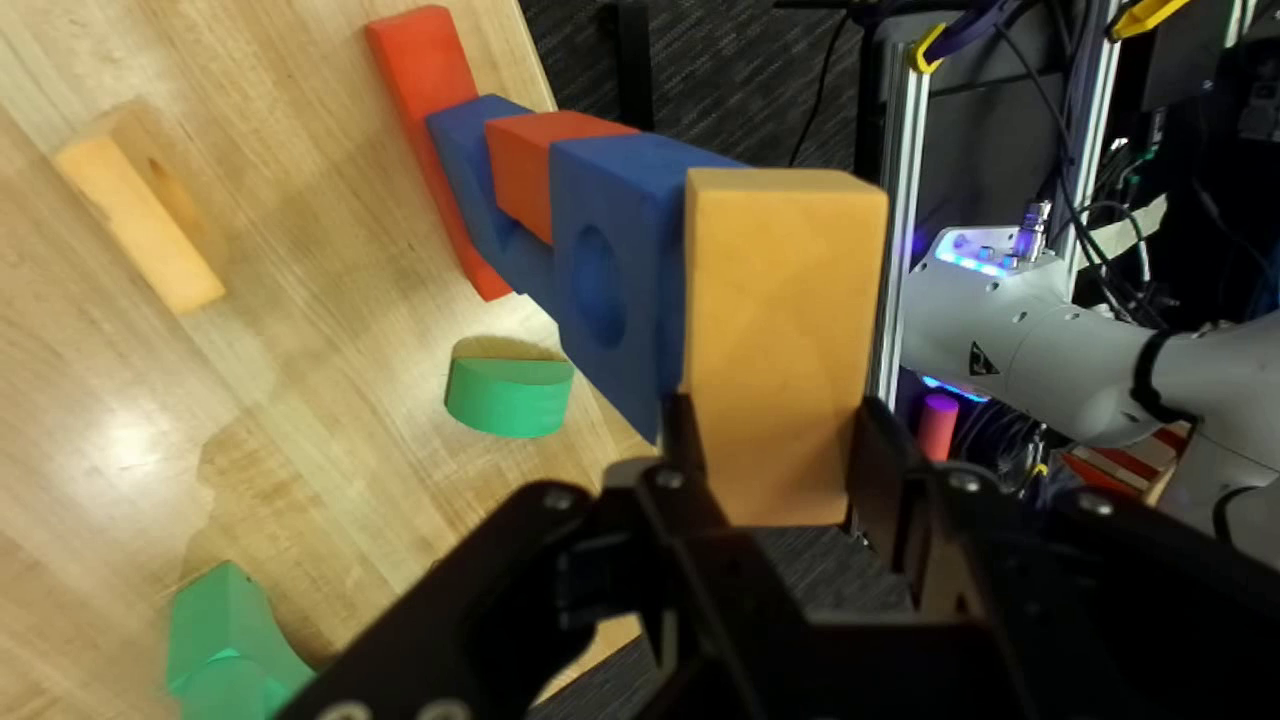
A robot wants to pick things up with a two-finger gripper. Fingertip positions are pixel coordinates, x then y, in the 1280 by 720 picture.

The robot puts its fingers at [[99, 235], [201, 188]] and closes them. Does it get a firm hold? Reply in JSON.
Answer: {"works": true}

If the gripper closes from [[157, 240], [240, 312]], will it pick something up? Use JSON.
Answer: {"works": false, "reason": "finger_hits_object"}

